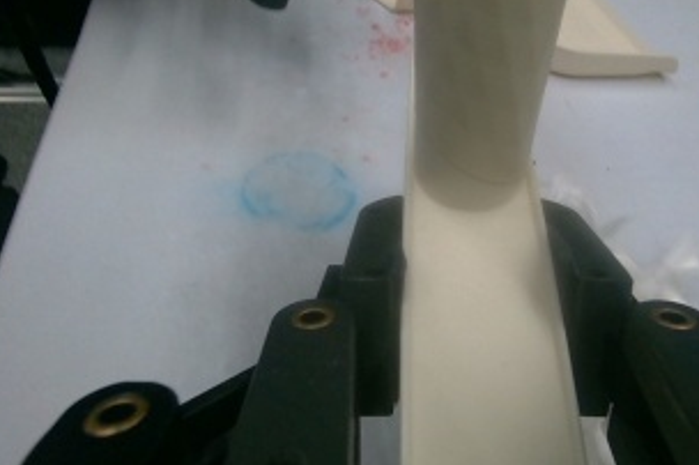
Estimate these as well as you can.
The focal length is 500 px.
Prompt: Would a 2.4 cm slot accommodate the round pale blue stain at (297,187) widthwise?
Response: nope

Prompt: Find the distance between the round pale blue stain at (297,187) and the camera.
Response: 8.5 in

